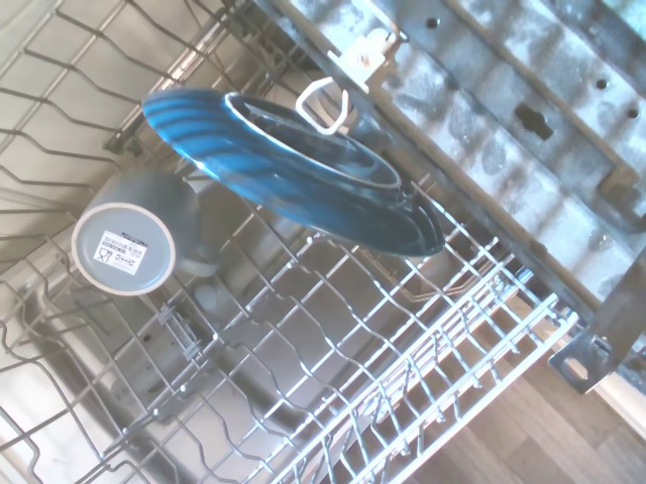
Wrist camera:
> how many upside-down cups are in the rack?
just one
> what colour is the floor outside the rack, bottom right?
The floor there is a brownish wood tone.
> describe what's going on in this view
It's a look down into a wire dishwasher rack that is mostly empty. A dark blue plate is leaning in it, and an upside-down grey cup with a label on its base sits to the left. A worn metal part with holes in it fills the upper right.
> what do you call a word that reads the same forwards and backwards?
It's called a palindrome.
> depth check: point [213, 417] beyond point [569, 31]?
Yes
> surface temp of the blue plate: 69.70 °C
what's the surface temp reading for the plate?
The plate's surface temperature is 69.70 °C.
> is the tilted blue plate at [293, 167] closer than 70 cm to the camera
Yes
